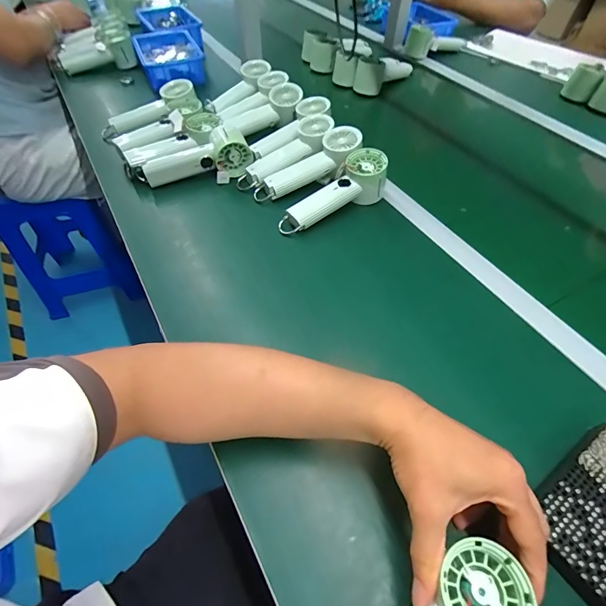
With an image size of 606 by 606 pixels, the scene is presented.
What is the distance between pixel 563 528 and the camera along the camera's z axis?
0.303 m

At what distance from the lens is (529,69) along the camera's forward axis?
0.944m

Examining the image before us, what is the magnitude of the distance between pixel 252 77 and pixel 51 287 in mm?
1038

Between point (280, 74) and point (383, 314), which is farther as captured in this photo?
point (280, 74)

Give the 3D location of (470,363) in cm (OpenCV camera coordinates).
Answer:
(24.3, 8.7, 51.5)

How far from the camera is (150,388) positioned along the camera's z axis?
0.947 ft

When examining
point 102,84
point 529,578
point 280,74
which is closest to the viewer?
point 529,578

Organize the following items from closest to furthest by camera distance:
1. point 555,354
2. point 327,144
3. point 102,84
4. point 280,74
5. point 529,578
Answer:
point 529,578
point 555,354
point 327,144
point 280,74
point 102,84

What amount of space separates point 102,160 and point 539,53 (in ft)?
3.990

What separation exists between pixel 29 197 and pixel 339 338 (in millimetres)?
1028

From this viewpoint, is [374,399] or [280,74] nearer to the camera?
[374,399]

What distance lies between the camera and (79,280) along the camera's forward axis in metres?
1.283

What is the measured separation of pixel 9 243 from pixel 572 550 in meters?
1.493

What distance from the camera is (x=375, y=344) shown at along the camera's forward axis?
518mm

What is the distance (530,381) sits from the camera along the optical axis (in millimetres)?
494

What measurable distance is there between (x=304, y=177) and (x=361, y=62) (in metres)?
0.430

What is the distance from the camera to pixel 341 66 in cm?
83.7

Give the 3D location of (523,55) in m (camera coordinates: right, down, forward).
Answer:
(0.647, -0.727, 1.043)

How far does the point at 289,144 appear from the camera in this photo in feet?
2.048

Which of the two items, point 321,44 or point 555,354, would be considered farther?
point 321,44

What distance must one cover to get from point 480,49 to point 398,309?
0.973m

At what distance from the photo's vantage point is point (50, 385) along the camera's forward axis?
25.4 cm

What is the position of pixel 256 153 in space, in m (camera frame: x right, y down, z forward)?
(-0.082, -0.263, 0.623)
